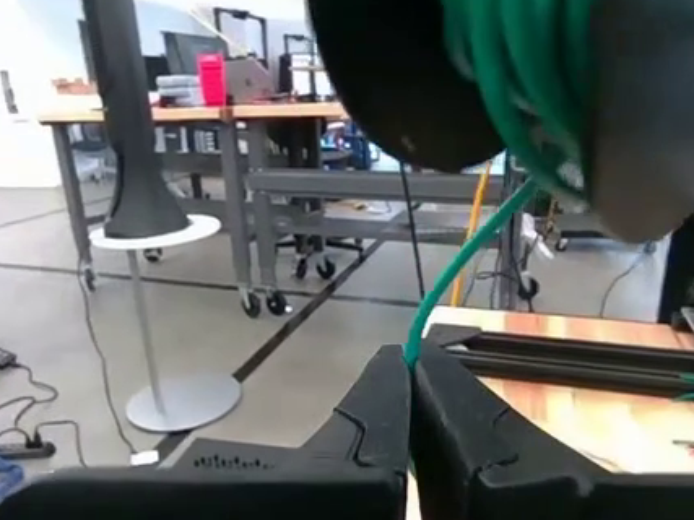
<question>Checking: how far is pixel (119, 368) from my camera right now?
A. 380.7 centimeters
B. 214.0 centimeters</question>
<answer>B</answer>
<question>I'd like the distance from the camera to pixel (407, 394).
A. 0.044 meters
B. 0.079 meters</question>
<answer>B</answer>
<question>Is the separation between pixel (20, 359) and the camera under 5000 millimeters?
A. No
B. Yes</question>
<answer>B</answer>
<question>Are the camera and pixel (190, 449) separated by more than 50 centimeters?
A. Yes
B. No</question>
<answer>A</answer>
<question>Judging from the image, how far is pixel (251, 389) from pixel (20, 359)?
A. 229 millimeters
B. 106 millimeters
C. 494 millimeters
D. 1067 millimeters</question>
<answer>D</answer>
